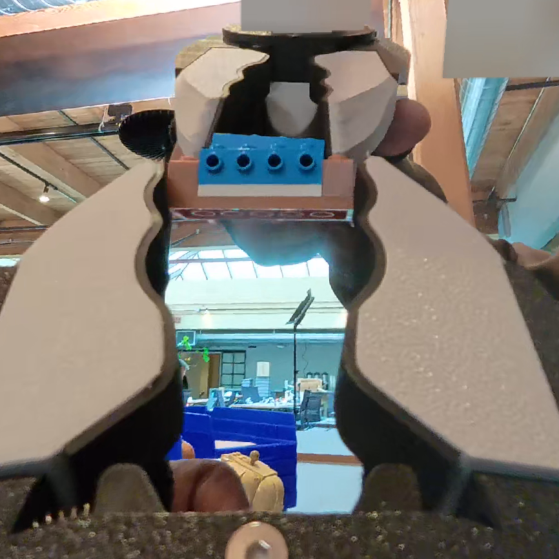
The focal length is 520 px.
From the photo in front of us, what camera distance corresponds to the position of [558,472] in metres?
0.066

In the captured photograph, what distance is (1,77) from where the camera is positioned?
2714 mm

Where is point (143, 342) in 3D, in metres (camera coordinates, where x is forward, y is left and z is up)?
(0.079, 0.021, -0.008)

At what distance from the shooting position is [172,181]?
0.429ft

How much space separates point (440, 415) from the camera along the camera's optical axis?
7.1 centimetres

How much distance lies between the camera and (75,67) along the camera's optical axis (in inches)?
103.30

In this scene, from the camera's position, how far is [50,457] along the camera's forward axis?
0.065m

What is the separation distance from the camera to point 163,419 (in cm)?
7.7

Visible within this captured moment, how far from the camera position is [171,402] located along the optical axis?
0.077 metres

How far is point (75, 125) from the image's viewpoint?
14.037 feet

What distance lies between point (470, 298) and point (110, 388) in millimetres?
57

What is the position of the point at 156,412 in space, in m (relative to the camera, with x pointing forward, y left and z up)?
(0.075, 0.017, -0.017)

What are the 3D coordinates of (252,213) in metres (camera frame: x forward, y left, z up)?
(0.135, 0.008, 0.019)
